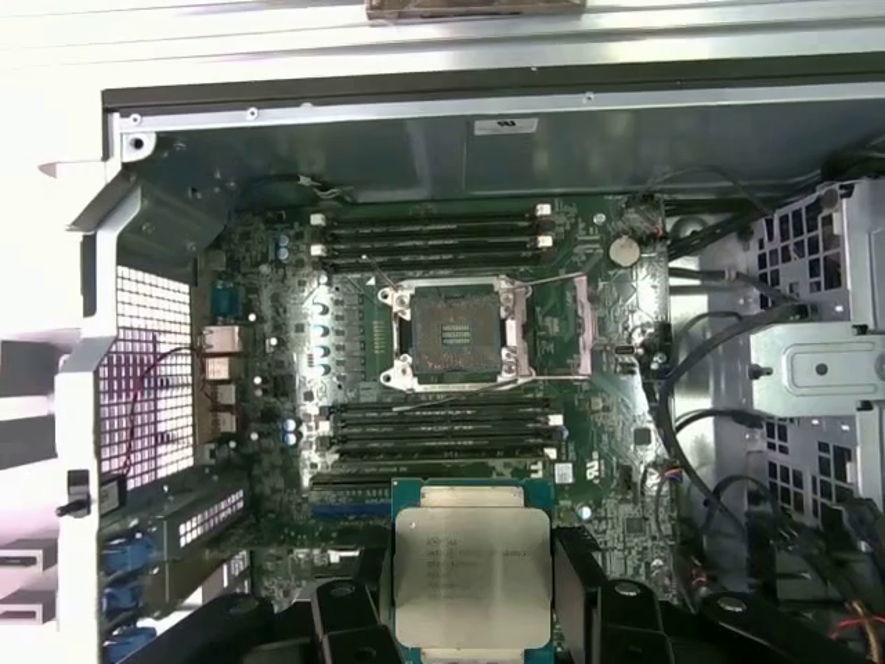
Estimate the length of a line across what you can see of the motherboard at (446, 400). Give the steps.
Actual span ~ 28.5 cm
Edge pixels: (213, 407), (644, 395)
Apparent span = sqrt((644 - 213)**2 + (407 - 395)**2) = 431 px
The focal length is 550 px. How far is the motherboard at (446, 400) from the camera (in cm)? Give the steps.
Depth = focal length * actual span / apparent span = 550 * 28.5 / 431 = 36.4 cm
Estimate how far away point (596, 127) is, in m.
0.25
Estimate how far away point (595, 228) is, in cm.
36.9
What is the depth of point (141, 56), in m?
0.41
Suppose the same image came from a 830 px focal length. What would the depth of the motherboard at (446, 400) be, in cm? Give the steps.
Depth = focal length * actual span / apparent span = 830 * 28.5 / 431 = 54.9 cm
